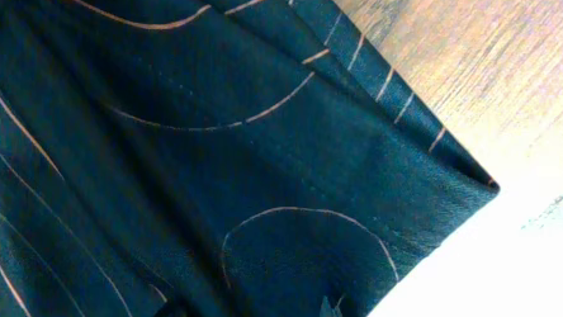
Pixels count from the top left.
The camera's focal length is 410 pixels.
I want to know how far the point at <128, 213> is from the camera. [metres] 0.090 m
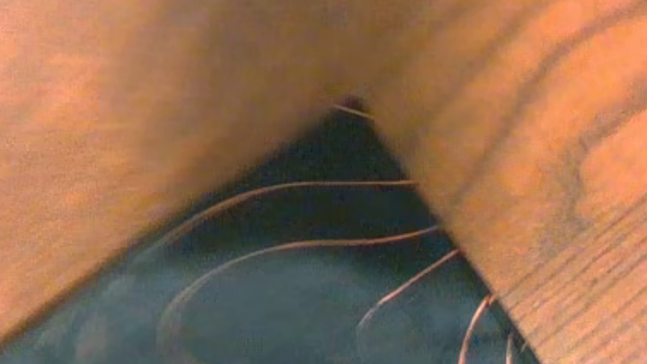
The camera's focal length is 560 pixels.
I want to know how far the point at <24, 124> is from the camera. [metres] 0.175 m
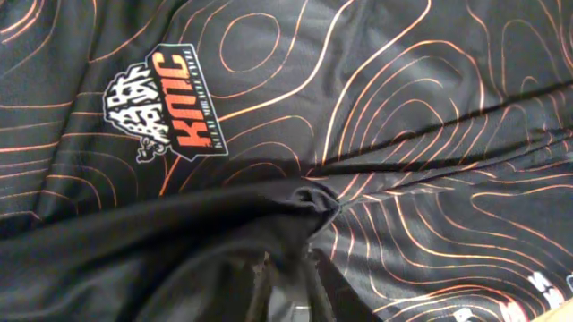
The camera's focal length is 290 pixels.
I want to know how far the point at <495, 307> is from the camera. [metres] 0.181 m
